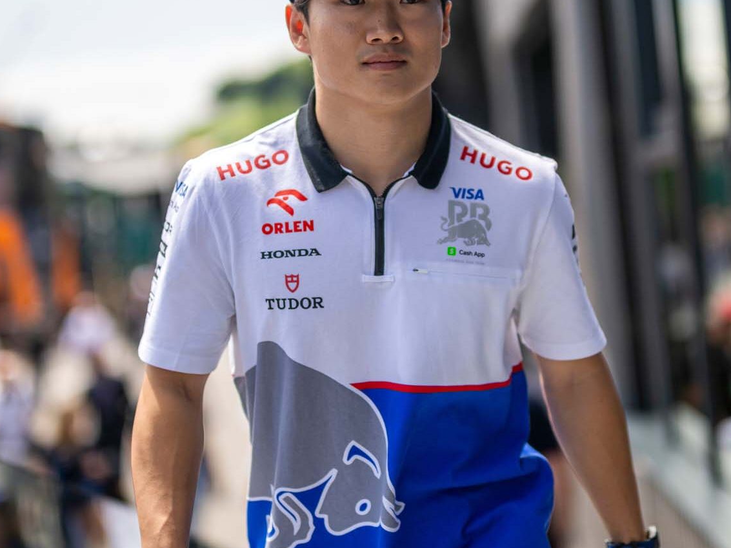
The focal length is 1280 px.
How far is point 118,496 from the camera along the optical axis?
9983 millimetres

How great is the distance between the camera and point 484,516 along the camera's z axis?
2.18 meters

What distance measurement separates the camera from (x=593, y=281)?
853cm

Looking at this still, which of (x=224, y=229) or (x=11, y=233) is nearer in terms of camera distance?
(x=224, y=229)

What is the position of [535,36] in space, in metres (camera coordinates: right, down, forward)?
(1.67, -2.34, 12.66)

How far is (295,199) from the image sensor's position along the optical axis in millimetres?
2167

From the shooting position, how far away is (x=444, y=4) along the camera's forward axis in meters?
2.22

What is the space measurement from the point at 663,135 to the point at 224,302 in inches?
210

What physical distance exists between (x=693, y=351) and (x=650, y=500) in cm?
93

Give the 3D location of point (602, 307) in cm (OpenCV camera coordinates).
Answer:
(151, 22, 827)

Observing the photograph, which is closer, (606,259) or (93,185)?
(606,259)

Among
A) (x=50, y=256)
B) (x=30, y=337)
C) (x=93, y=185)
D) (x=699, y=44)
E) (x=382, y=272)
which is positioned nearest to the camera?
(x=382, y=272)

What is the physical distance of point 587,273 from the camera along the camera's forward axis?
8780 millimetres

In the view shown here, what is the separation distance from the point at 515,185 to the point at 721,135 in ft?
12.2

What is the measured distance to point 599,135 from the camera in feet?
26.9

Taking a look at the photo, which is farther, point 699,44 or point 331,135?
point 699,44

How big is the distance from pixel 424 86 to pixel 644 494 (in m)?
5.13

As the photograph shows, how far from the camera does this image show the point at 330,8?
83.5 inches

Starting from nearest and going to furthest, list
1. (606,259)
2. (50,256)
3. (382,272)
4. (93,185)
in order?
1. (382,272)
2. (606,259)
3. (50,256)
4. (93,185)

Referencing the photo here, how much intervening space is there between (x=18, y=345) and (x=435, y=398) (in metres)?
28.1

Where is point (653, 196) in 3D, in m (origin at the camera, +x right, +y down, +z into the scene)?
(1.73, -0.47, 7.78)

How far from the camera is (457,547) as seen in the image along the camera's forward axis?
216 centimetres

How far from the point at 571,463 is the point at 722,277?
5.11 metres
